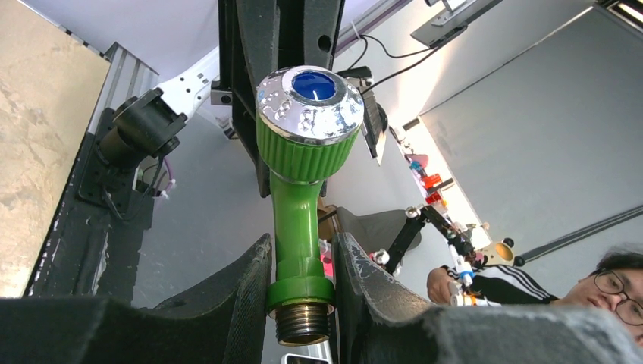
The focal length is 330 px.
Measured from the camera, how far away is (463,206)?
2.67 m

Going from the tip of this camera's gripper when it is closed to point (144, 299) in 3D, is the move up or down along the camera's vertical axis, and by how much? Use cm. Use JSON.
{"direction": "down", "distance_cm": 13.4}

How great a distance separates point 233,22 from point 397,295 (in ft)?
0.53

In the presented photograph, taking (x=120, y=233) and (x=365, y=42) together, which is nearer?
(x=120, y=233)

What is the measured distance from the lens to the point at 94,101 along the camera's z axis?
0.56m

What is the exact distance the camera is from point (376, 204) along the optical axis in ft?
8.98

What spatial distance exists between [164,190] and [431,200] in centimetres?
243.0

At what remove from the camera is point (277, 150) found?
0.371 ft

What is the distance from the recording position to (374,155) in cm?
68.1

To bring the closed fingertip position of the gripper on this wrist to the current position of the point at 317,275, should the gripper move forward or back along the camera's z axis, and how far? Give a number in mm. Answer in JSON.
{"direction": "back", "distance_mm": 31}

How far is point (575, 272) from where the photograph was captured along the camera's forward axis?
85.00 inches

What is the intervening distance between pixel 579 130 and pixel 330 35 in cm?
296.5

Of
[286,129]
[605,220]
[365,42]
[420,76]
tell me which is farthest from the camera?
[420,76]

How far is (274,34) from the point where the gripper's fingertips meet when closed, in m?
0.10

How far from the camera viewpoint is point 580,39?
2640mm

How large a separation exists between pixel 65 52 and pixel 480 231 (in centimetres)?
265.0

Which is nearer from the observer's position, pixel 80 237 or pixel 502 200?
pixel 80 237

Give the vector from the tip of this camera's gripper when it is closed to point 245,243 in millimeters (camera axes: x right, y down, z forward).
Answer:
(-166, 100, 550)

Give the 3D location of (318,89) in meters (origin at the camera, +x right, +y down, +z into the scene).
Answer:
(-0.003, -0.033, 0.113)

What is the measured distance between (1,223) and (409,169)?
2.58 m

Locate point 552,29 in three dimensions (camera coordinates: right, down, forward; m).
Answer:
(1.897, -1.309, 2.703)

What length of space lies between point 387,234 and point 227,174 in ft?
5.75

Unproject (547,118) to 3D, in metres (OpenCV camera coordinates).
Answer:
(1.760, -0.531, 2.572)

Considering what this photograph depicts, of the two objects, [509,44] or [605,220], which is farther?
[509,44]

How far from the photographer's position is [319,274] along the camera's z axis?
4.65 inches

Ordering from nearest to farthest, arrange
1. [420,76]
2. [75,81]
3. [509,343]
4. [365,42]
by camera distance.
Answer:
[509,343], [75,81], [365,42], [420,76]

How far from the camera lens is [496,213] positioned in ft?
8.31
